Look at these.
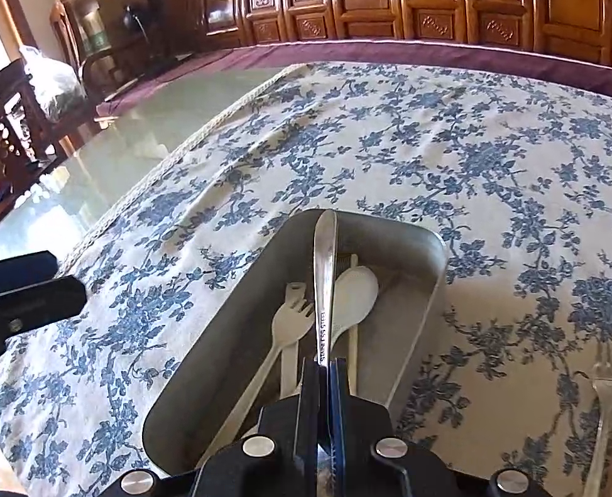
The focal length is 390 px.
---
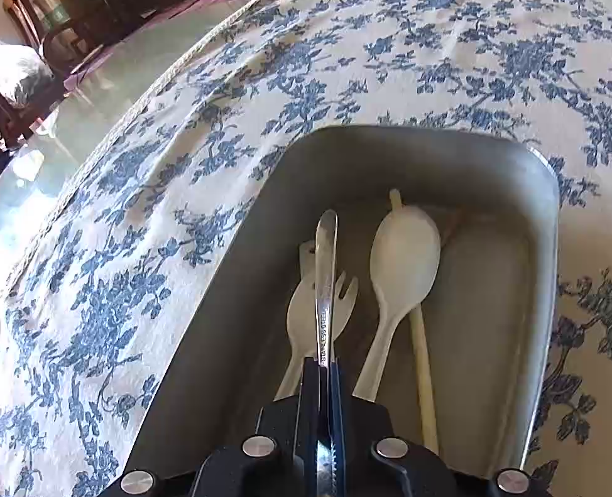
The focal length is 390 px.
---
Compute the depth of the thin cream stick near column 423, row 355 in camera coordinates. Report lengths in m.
around 0.150 m
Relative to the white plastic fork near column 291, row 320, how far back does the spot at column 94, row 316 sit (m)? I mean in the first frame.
around 0.091 m
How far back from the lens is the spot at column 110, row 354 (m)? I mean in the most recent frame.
around 0.215 m
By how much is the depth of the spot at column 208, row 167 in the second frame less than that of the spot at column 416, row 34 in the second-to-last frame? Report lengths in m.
0.850 m
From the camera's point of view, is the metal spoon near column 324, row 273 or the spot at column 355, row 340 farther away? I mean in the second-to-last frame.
the spot at column 355, row 340
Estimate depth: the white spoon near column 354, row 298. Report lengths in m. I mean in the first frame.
around 0.270 m
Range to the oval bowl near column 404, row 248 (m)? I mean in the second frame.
around 0.167 m
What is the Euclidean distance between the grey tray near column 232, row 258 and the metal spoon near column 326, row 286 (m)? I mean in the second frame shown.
around 0.040 m
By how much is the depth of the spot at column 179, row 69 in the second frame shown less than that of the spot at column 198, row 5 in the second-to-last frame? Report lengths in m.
1.099 m
